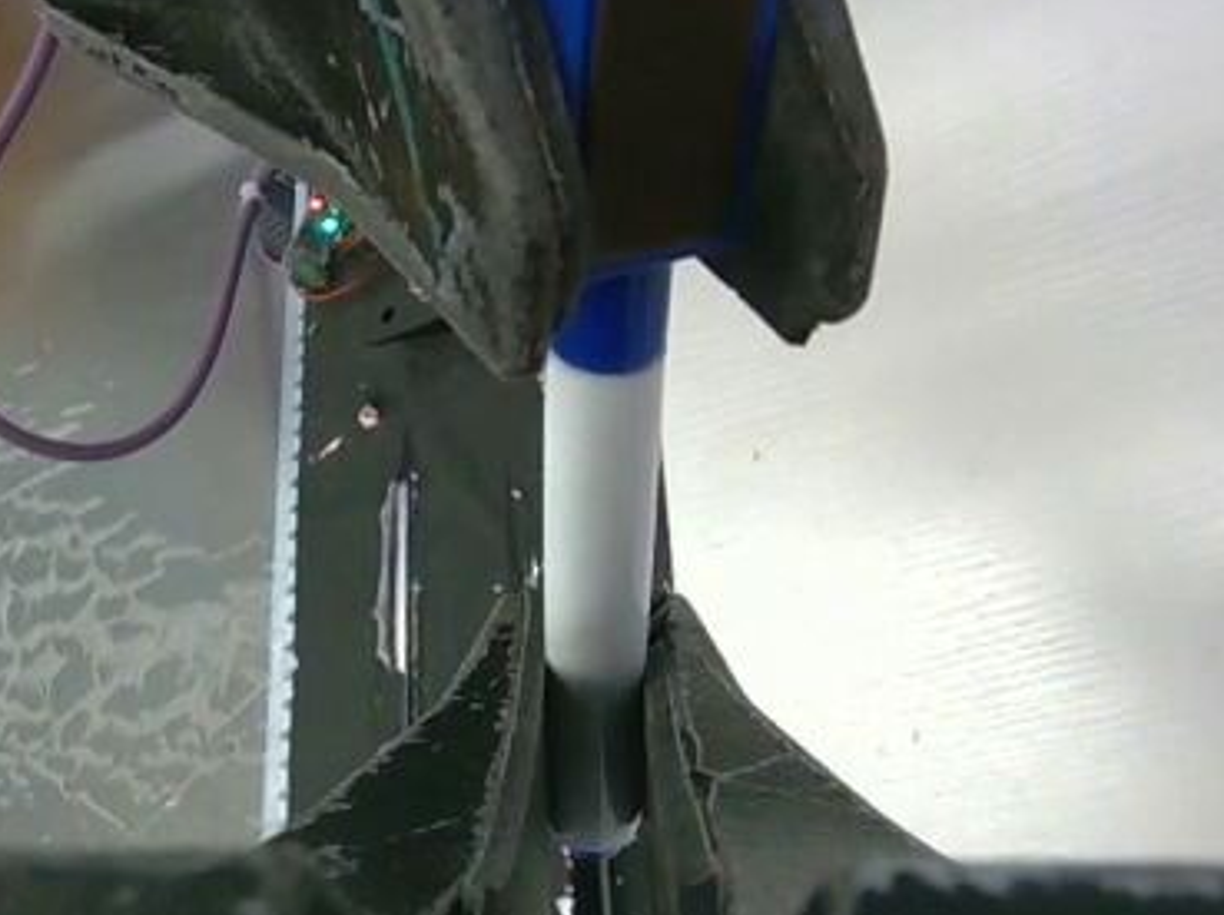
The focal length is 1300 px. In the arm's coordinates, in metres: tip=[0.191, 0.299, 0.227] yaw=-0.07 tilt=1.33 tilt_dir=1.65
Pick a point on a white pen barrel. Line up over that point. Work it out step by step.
White pen barrel: at (605, 495)
Going straight down, the gripper lands at: (1042, 821)
Gap right in the picture ≈ 0.026 m (measured in the arm's xy plane; from this camera angle, the point appears left of the landing spot)
Gap up in the picture ≈ -0.005 m (measured in the arm's xy plane; from this camera angle, the point appears above the landing spot)
Picture right, in the arm's axes = (cos(yaw), sin(yaw)) = (cos(-0.07), sin(-0.07)) = (0.998, -0.070)
Picture up, in the arm's axes = (-sin(yaw), cos(yaw)) = (0.070, 0.998)
Move = gap right × picture right + gap up × picture up = 0.026 × (0.998, -0.070) + (-0.005) × (0.070, 0.998) = (0.026, -0.007) m
Target = tip + move = (0.191, 0.299) + (0.026, -0.007) = (0.217, 0.292) m
Distance to move = √(0.026² + (-0.007)²) = 0.027 m
Lined up before the move (within 0.02 m)? 0.027 ≥ 0.02, so no
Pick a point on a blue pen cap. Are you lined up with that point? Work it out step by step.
Blue pen cap: at (572, 31)
Going straight down, the gripper lands at: (1042, 821)
Gap right in the picture ≈ 0.044 m (measured in the arm's xy plane; from this camera angle, the point appears left of the landing spot)
Gap up in the picture ≈ 0.007 m
Picture right, in the arm's axes = (cos(yaw), sin(yaw)) = (cos(-0.07), sin(-0.07)) = (0.998, -0.070)
Picture up, in the arm's axes = (-sin(yaw), cos(yaw)) = (0.070, 0.998)
Move = gap right × picture right + gap up × picture up = 0.044 × (0.998, -0.070) + 0.007 × (0.070, 0.998) = (0.044, 0.004) m
Target = tip + move = (0.191, 0.299) + (0.044, 0.004) = (0.235, 0.303) m
Distance to move = √(0.044² + 0.004²) = 0.044 m
Lined up (within 0.02 m)? 0.044 ≥ 0.02, so no
